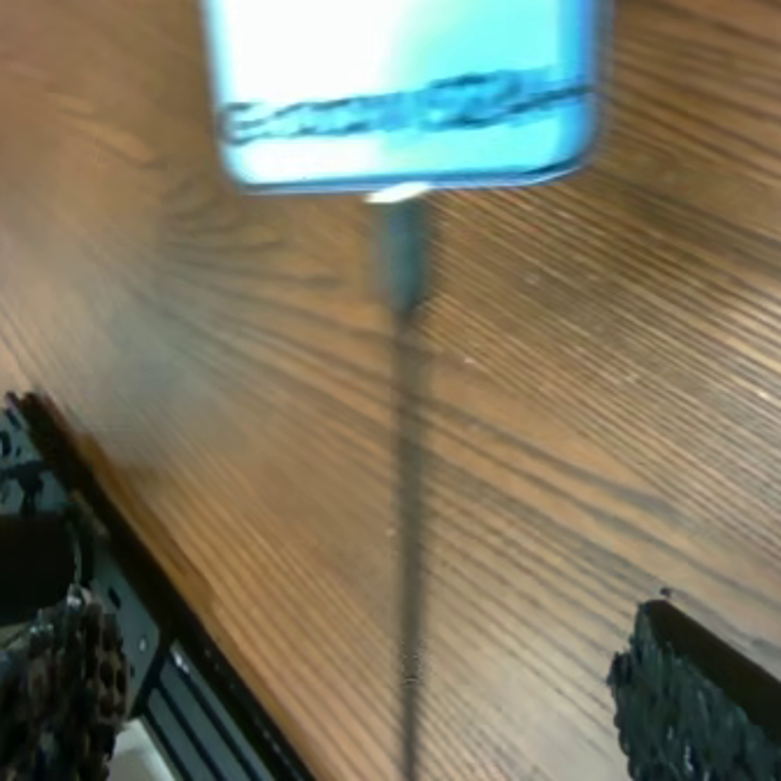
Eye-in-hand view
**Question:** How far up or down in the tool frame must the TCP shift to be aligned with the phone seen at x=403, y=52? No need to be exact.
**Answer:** 0.07 m up

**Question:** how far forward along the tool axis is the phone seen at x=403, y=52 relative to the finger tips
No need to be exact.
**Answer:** 0.07 m

